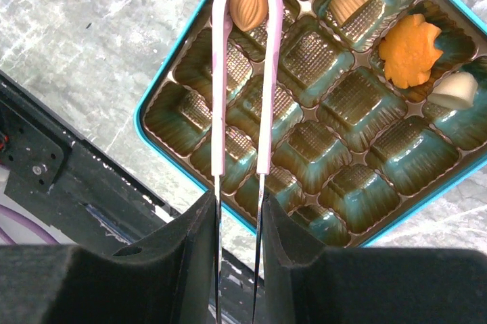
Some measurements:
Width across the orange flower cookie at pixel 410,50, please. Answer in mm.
around 40 millimeters

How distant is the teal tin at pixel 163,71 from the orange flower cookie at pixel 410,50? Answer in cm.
around 15.3 centimeters

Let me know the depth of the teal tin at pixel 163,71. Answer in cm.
around 18.8 centimeters

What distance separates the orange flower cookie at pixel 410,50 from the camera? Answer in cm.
around 17.5 centimeters

